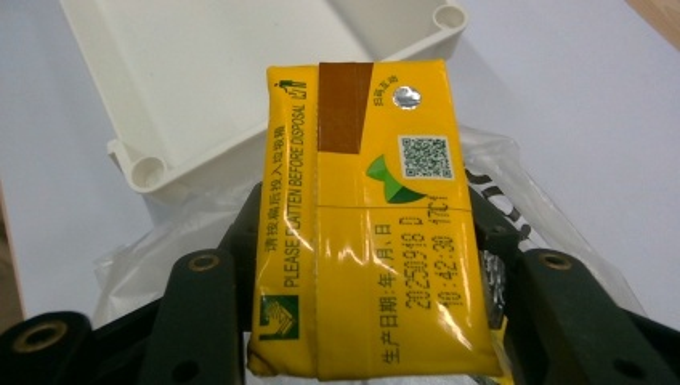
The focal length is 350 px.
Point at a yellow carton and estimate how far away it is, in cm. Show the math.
Position in the image: (369, 300)
Endpoints: (261, 224), (471, 217)
Size in the image = sqrt((471 - 261)^2 + (224 - 217)^2) = 210 px
Actual size ≈ 4.4 cm
Depth = focal length * actual size / size in the image = 350 * 4.4 / 210 = 7.3 cm
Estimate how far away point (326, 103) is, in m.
0.083
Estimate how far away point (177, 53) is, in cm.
28.4
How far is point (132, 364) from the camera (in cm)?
6.1
